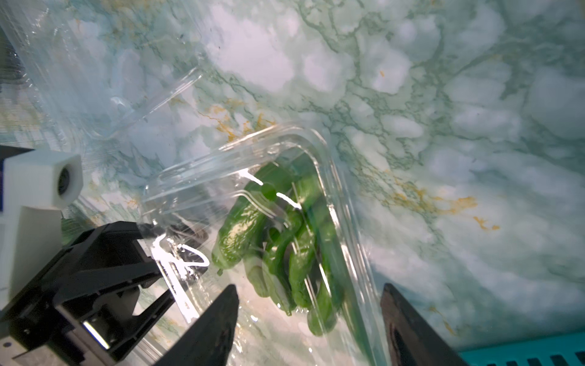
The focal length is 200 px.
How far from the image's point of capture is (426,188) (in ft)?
0.404

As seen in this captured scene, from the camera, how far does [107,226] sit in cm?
18.4

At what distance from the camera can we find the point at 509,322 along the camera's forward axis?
12.7cm

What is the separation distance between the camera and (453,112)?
108mm

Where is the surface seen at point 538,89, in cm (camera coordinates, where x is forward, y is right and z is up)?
(9.5, 11.0, 3.9)

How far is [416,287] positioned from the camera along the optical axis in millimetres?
142

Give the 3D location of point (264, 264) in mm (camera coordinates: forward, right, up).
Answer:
(149, -27, -58)

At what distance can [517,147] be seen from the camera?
103 mm

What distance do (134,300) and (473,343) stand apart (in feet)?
0.835

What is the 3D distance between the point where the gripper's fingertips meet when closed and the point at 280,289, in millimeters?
63

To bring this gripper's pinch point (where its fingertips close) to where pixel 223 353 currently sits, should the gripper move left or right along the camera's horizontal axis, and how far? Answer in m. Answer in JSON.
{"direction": "left", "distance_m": 0.032}

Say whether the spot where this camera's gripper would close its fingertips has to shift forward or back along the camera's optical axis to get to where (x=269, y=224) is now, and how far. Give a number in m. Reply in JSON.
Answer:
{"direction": "forward", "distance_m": 0.047}

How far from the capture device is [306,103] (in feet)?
0.441

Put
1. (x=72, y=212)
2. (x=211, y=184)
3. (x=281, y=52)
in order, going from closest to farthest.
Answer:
1. (x=281, y=52)
2. (x=211, y=184)
3. (x=72, y=212)

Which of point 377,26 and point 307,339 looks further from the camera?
point 307,339

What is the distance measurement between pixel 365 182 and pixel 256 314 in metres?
0.174

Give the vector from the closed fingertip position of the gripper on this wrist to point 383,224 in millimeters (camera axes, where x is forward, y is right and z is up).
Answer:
(43, 54, 22)

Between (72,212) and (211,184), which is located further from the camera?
(72,212)

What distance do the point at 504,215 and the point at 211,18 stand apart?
0.216 meters

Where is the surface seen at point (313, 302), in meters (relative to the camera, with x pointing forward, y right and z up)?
(0.151, 0.008, -0.085)

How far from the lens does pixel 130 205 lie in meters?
0.240

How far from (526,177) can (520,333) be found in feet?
0.311

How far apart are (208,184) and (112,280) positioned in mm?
88

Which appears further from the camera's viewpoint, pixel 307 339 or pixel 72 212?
pixel 72 212

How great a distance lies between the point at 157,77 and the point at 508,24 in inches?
9.11

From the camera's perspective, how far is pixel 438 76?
10.7cm

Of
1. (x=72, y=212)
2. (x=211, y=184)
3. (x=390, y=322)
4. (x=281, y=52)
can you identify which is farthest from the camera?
(x=72, y=212)
